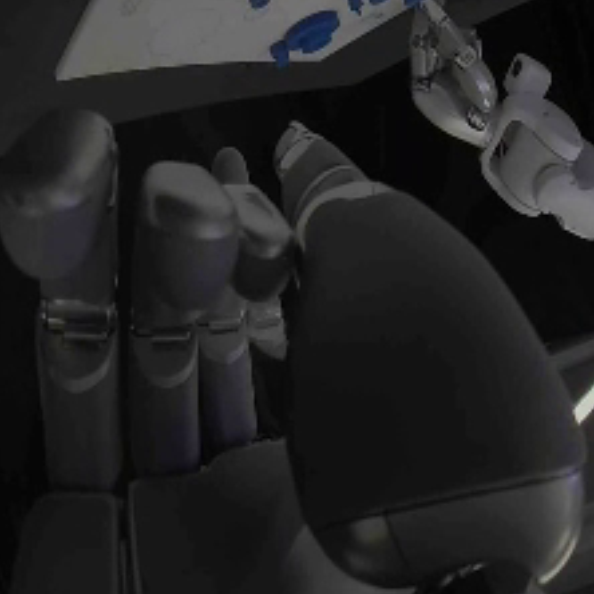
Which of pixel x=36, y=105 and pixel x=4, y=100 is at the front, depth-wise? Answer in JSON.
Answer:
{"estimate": "pixel x=4, y=100"}
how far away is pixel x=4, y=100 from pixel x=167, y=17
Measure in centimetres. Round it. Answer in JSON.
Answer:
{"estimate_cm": 14}
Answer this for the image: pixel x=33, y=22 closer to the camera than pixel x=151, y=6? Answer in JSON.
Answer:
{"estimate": true}
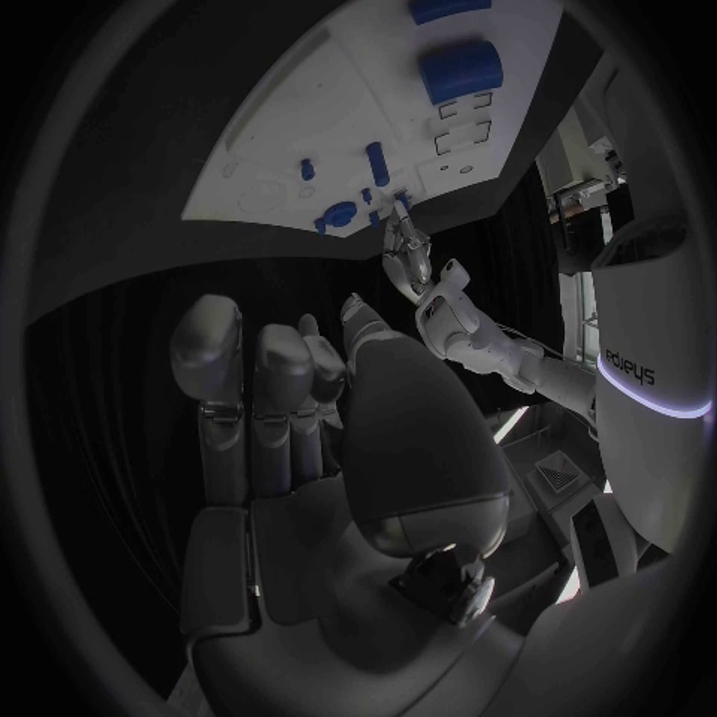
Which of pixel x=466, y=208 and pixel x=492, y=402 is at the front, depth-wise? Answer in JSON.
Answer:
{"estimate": "pixel x=466, y=208"}
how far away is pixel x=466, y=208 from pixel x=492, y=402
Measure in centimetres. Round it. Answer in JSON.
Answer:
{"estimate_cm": 118}
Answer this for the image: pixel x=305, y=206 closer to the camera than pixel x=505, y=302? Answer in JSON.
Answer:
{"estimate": true}
